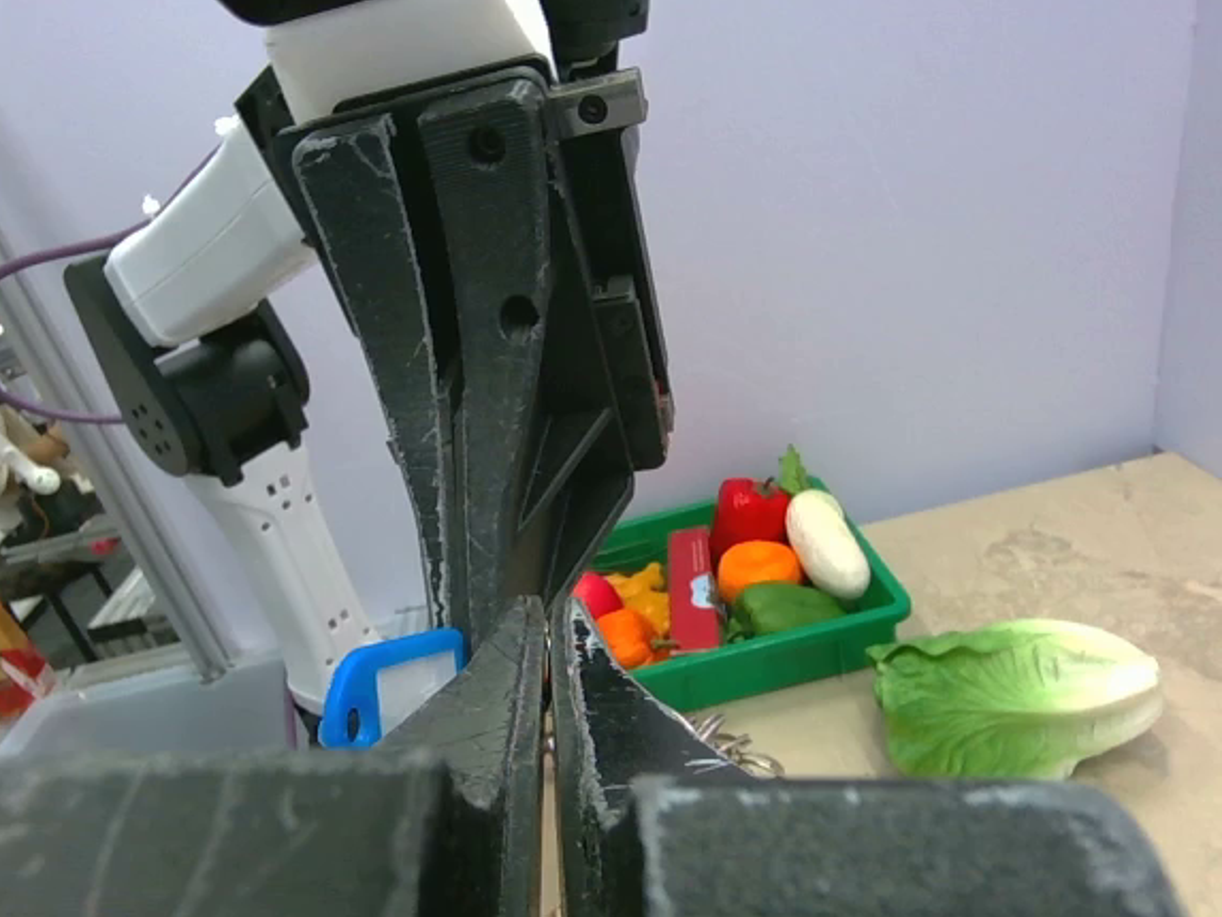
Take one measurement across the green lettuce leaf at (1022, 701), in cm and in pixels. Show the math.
Actual span ≈ 16.6 cm
Edge pixels: (889, 724), (1158, 679)
Apparent span = √((1158 - 889)² + (724 - 679)²) = 273 px
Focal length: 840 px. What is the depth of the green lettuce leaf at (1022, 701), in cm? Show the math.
Distance from the camera = focal length × actual span / apparent span = 840 × 16.6 / 273 = 51.1 cm
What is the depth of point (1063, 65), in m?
0.703
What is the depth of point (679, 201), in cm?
74.4
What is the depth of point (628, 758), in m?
0.076
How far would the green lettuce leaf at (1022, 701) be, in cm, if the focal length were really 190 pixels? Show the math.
Distance from the camera = focal length × actual span / apparent span = 190 × 16.6 / 273 = 11.6 cm
